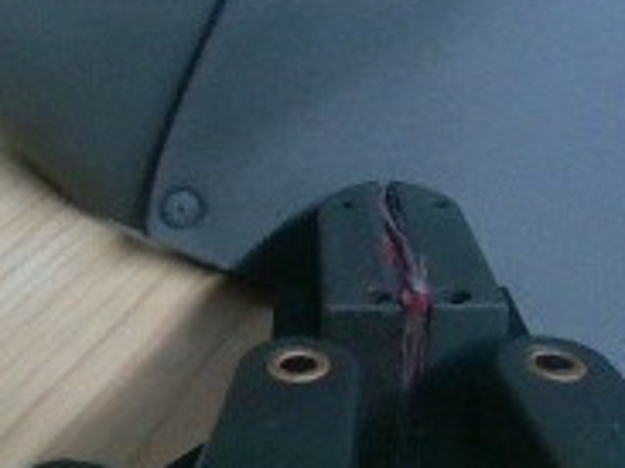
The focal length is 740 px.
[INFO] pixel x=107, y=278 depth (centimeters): 10.5
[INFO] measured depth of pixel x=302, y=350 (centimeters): 7.5
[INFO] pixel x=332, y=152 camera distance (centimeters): 11.1
